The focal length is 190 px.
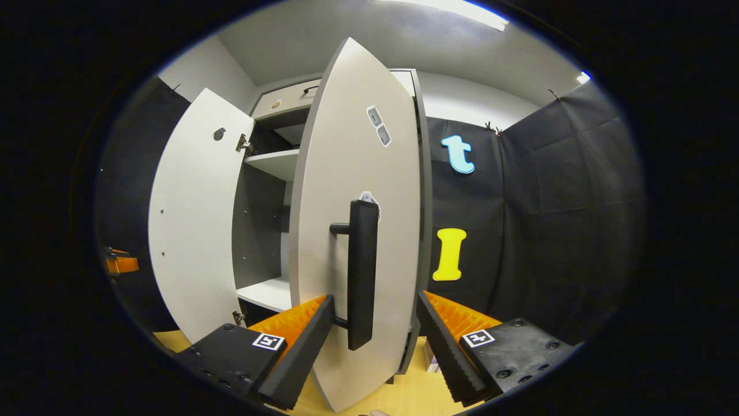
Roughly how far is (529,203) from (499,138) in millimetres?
540

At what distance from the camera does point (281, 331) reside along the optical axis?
0.08 m

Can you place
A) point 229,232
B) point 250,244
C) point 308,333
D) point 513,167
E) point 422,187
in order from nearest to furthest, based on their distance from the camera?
point 308,333 < point 422,187 < point 229,232 < point 250,244 < point 513,167

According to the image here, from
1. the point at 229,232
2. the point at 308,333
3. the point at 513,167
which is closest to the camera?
the point at 308,333

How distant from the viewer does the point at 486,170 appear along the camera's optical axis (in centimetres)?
89.2

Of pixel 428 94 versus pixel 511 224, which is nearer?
pixel 511 224

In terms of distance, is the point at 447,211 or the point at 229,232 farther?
the point at 447,211

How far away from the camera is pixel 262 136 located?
0.49 metres

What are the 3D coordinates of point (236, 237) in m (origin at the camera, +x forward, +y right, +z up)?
(0.418, -0.383, -0.080)

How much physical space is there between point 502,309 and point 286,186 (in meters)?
1.29

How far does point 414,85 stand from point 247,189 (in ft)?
1.94

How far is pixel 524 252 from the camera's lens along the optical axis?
2.174 ft

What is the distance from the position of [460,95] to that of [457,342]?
67.86 inches

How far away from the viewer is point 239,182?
1.409 ft

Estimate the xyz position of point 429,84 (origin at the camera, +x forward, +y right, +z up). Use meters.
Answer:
(1.150, 0.507, 1.254)

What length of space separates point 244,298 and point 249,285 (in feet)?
0.29

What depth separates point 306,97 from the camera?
407 mm

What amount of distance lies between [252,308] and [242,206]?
1.233ft

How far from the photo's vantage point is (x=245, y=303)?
403 mm

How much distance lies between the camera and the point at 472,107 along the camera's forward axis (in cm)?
104.2

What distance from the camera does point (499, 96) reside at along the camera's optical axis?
43.46 inches

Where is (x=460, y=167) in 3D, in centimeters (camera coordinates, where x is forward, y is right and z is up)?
(91.6, 50.2, 28.9)

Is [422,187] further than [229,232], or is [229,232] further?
[229,232]
